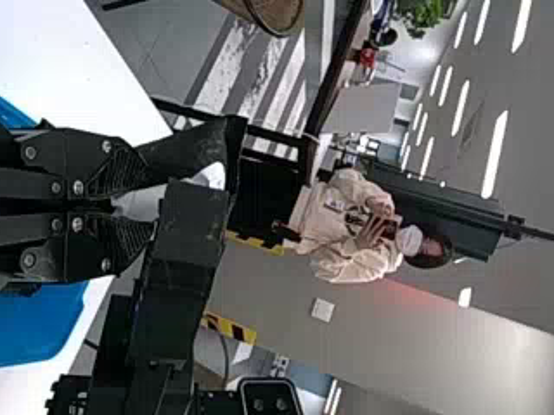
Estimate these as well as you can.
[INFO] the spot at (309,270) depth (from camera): 2450mm
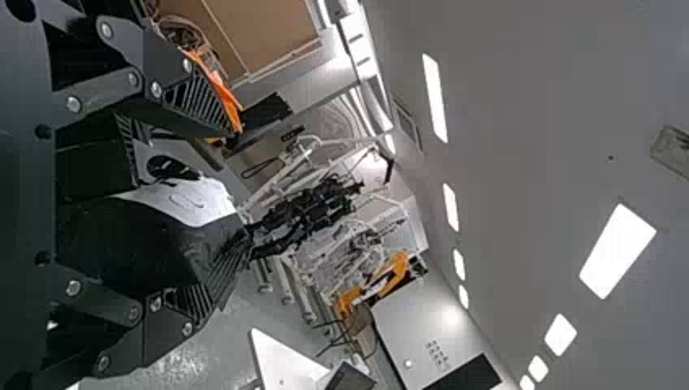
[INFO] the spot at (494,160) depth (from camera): 3841mm
